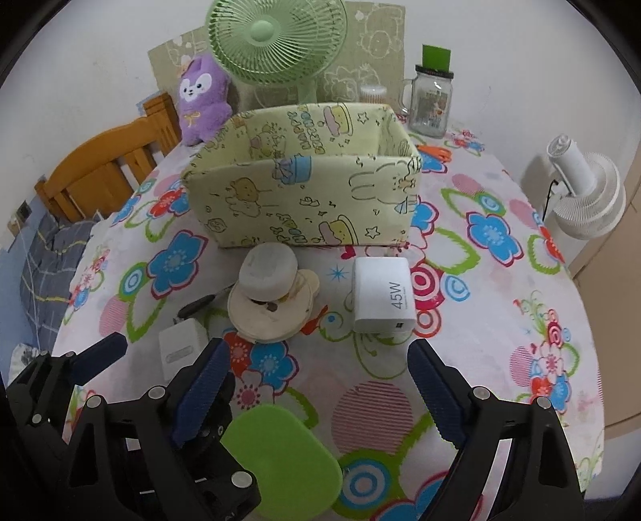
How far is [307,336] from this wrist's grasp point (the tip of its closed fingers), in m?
0.064

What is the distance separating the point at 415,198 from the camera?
0.600 ft

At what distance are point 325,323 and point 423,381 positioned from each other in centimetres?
11.2

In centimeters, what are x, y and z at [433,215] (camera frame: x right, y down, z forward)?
(13.3, -6.8, 25.8)

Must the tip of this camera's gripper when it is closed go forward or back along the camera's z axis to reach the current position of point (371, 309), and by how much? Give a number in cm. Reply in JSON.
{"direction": "forward", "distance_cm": 4.3}

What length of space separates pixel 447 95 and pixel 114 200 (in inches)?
41.39

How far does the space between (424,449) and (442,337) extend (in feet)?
0.297

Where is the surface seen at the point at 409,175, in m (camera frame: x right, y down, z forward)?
(0.067, -0.073, 0.163)

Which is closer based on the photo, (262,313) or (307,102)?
(262,313)

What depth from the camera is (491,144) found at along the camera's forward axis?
48.4cm

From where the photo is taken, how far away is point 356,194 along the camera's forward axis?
183mm

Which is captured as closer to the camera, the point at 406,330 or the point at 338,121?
the point at 406,330

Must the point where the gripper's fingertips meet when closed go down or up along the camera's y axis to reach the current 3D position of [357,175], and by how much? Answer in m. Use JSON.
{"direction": "up", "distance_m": 0.108}

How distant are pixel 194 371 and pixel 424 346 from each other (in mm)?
98

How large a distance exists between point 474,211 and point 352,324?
0.721 ft

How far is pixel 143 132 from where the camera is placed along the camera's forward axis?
1.512ft

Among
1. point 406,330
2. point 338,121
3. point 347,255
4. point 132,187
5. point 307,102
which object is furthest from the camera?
point 132,187

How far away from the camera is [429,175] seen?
306 mm

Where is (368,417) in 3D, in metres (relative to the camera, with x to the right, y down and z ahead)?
(0.035, 0.100, 0.151)

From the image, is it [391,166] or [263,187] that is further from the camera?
[263,187]

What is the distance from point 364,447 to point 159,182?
20.01 inches

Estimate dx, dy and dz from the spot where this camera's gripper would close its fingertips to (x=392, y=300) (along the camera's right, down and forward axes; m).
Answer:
(0.052, -0.017, 0.045)

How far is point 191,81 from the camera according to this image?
35.3 cm

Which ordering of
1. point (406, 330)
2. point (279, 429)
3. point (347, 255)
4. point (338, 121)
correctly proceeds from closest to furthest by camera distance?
point (279, 429)
point (406, 330)
point (347, 255)
point (338, 121)

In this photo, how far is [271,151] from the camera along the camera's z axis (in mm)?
303

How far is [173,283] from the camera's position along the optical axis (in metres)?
0.233

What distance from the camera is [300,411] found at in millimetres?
157
